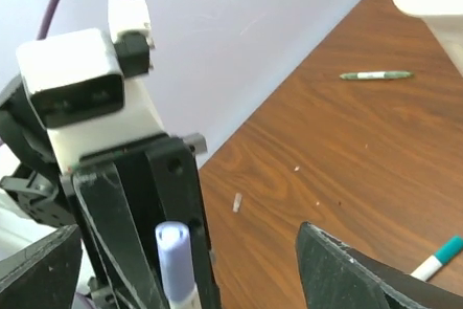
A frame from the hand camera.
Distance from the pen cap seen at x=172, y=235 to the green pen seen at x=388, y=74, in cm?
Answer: 57.9 centimetres
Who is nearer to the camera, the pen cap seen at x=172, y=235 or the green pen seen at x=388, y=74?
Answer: the pen cap
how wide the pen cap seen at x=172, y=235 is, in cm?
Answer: 1.2 centimetres
